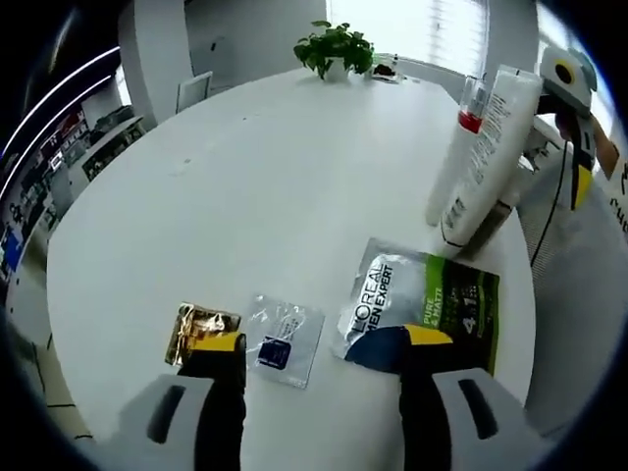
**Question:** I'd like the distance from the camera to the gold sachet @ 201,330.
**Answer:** Close to 0.145 m.

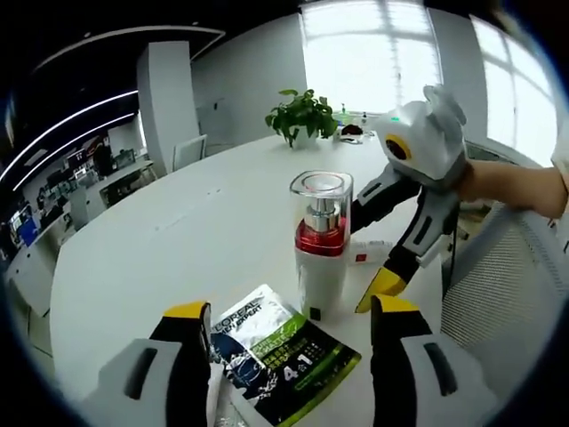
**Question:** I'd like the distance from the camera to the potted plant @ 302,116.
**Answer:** Close to 0.822 m.

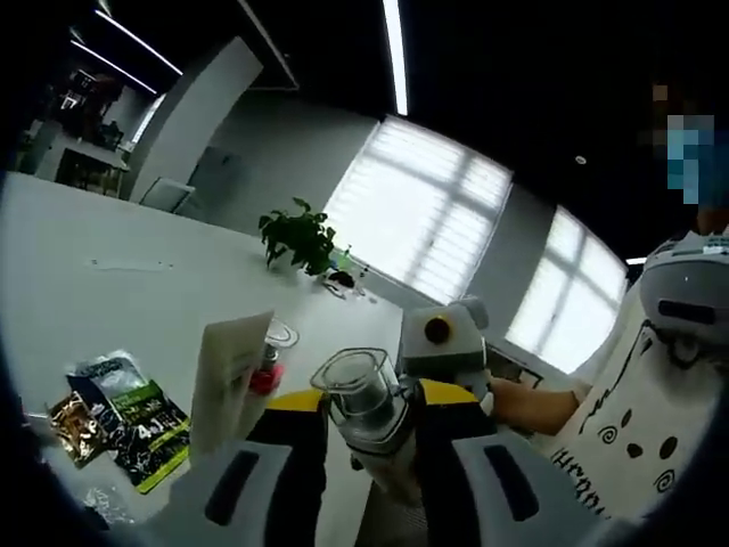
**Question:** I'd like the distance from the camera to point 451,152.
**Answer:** Close to 2.435 m.

